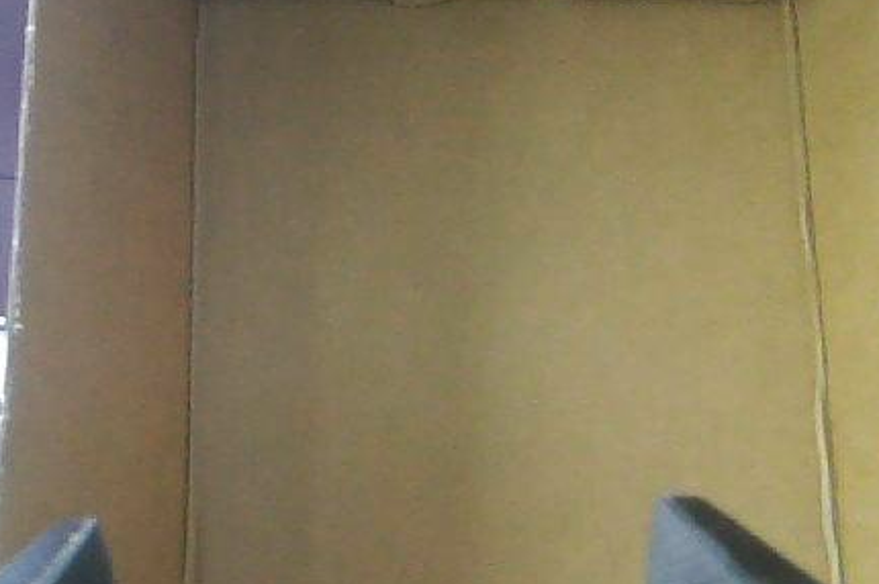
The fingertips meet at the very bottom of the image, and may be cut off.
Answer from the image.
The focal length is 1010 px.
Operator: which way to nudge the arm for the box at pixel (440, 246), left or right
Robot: Right, judging by the image.
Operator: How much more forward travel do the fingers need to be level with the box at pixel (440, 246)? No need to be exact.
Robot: That'd be 18cm.
